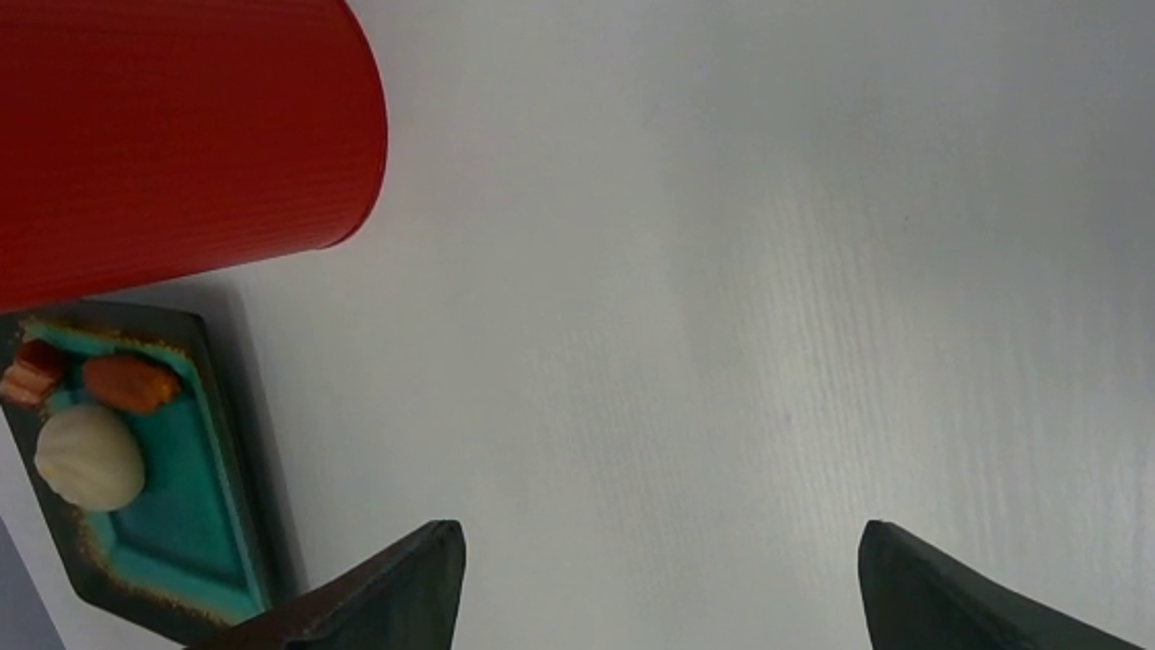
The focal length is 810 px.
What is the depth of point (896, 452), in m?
0.237
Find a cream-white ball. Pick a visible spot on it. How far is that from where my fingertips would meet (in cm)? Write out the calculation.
Where the fingertips would meet: at (658, 541), depth ~ 14.9 cm
Cream-white ball: at (89, 457), depth ~ 41.2 cm
Forward = object depth - fingertip depth = 41.2 - 14.9 = 26.3 cm
Right of the fingertips ~ -29.7 cm
Down from the fingertips ~ -0.9 cm
Distance = sqrt(forward**2 + right**2 + down**2) = sqrt(26.3**2 + (-29.7)**2 + (-0.9)**2) = 39.7 cm
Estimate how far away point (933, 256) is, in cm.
21.2
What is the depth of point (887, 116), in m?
0.205
